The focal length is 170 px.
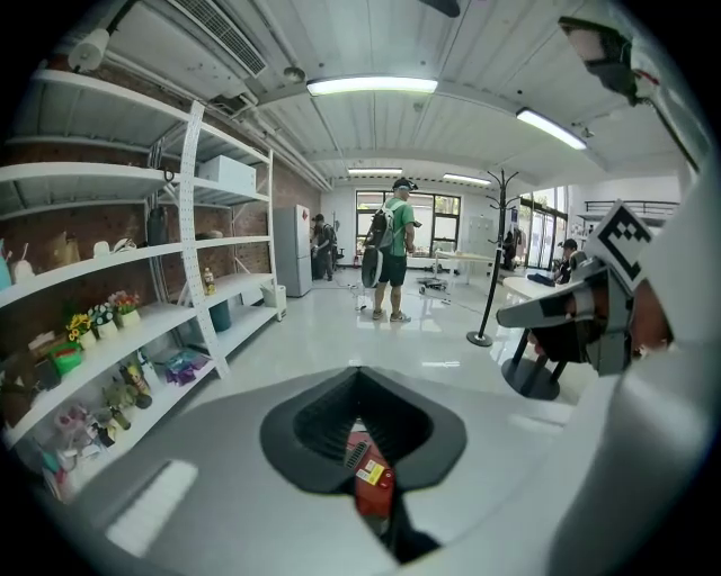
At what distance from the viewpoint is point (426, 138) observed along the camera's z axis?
2350 mm

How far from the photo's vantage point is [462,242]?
4.78 metres

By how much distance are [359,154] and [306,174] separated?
4.411 feet

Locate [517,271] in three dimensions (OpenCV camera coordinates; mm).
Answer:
(5191, -587, 4446)

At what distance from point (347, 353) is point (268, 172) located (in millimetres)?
1965

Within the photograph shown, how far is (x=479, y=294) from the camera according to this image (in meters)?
3.05

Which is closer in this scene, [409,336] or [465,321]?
[409,336]

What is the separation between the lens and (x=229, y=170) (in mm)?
994

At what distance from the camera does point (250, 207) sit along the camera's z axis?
2.06 meters

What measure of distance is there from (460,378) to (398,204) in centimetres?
167.9

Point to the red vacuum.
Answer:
(371,487)

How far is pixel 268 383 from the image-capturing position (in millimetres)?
1046

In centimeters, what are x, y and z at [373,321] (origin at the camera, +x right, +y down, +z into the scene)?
(15.9, 38.7, 203.7)

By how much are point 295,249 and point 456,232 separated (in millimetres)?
4827

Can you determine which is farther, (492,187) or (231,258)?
(492,187)

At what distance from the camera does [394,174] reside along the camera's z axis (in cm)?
430.6

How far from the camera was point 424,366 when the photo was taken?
1.27 m

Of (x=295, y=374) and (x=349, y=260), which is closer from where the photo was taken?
(x=295, y=374)
